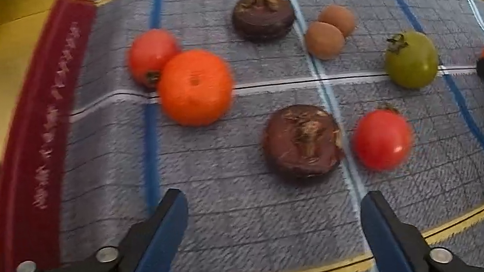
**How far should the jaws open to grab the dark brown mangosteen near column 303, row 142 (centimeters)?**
about 3.8 cm

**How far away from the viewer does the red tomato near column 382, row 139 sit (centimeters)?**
about 13.9 cm

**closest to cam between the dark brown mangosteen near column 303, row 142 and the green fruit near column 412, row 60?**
the dark brown mangosteen

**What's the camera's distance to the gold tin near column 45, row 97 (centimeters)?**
about 12.3 cm

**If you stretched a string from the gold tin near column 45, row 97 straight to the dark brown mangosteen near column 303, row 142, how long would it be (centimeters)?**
about 13.5 cm

